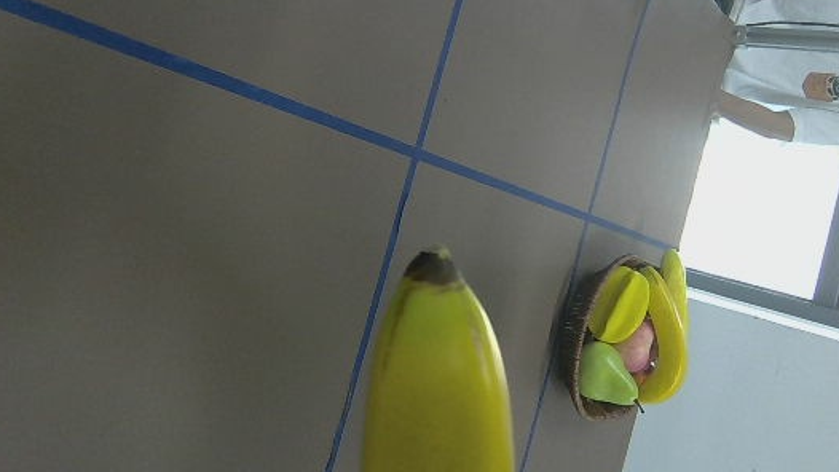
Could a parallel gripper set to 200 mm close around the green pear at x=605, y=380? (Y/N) Y
